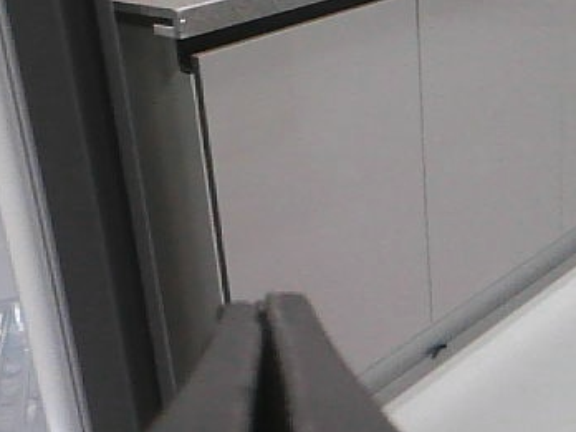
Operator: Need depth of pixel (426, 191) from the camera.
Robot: about 6 feet
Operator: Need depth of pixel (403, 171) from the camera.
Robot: about 5 feet
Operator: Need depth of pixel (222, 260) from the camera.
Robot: about 4 feet
